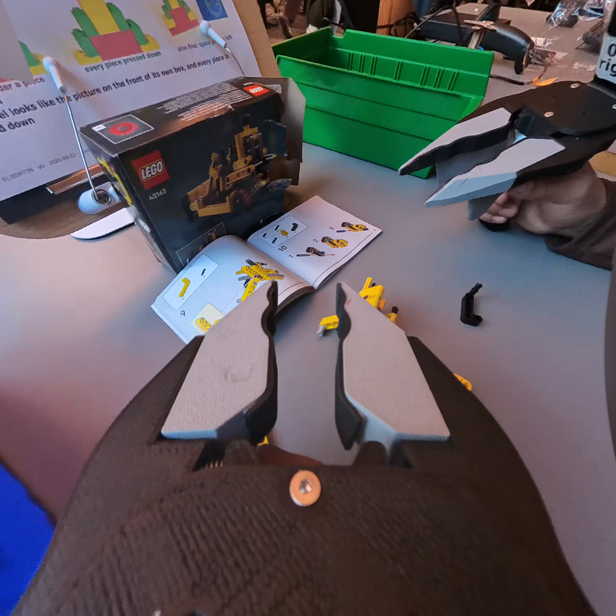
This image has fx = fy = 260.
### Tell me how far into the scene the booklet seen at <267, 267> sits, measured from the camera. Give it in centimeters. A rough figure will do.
23 centimeters

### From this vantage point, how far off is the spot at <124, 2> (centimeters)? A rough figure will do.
21 centimeters

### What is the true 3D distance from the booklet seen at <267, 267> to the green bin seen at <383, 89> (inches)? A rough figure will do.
11 inches

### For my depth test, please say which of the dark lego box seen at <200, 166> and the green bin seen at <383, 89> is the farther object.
the green bin

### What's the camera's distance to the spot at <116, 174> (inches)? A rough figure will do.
7 inches

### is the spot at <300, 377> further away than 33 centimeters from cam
no

